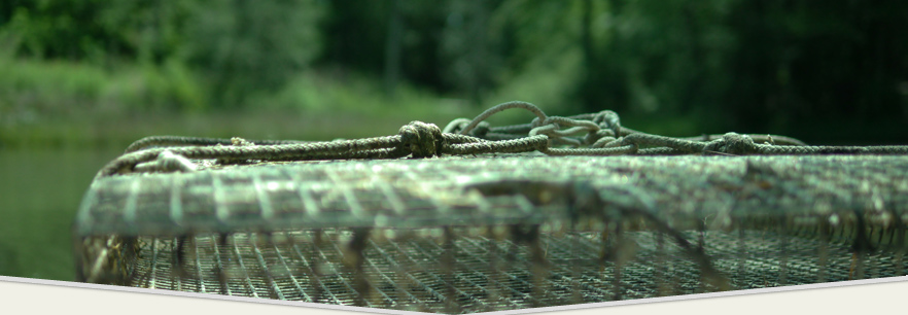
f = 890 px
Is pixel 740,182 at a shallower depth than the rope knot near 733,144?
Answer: yes
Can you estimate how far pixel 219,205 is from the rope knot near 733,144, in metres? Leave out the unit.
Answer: 0.397
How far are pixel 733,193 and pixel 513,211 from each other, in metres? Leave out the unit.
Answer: 0.149
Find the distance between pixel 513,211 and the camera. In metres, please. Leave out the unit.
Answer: 0.511
